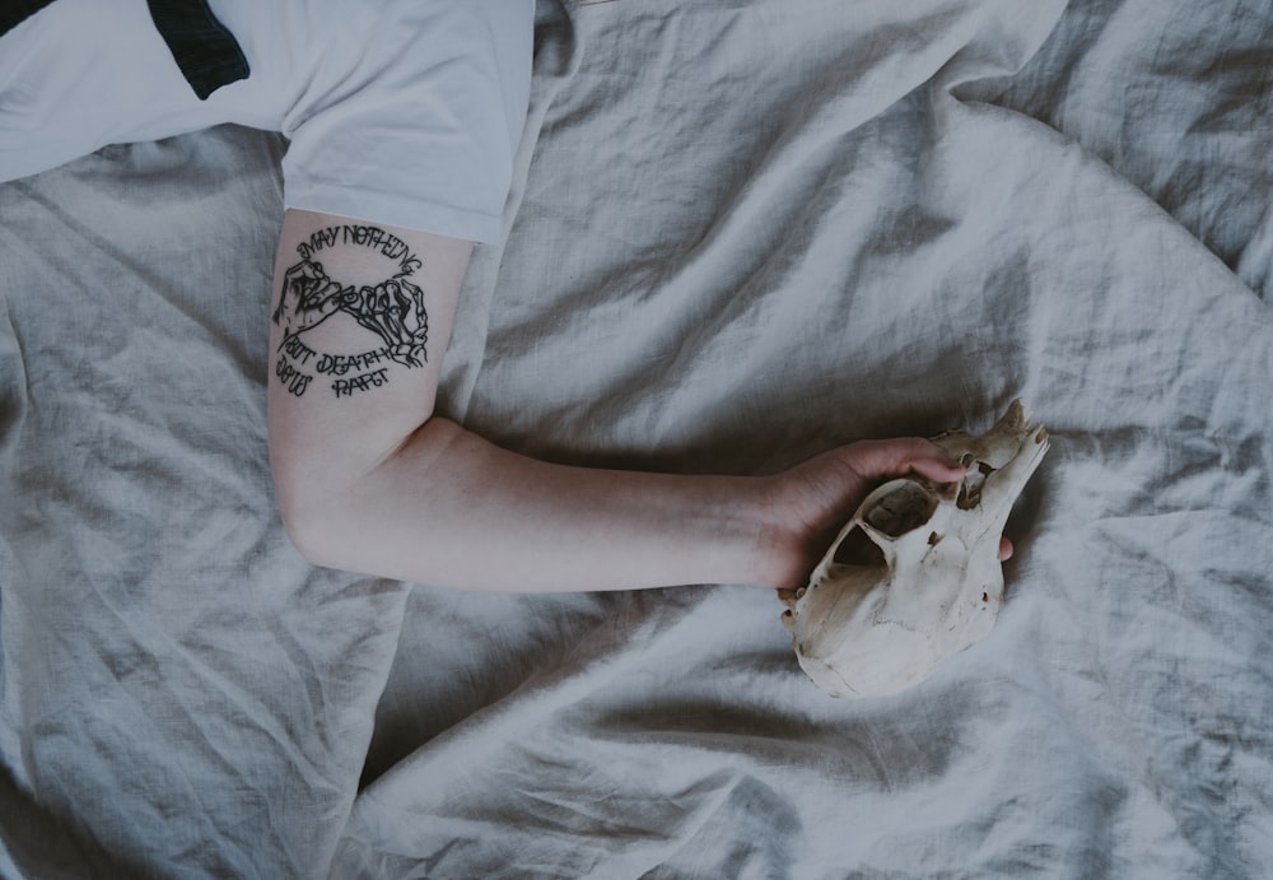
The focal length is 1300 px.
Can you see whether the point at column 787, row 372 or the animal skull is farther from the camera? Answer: point at column 787, row 372
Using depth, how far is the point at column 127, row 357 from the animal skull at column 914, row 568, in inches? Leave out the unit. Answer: 18.0
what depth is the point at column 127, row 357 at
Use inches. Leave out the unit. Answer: 29.5
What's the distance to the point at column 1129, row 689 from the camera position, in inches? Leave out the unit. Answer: 28.0
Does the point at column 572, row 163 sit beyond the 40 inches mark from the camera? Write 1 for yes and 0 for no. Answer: 0
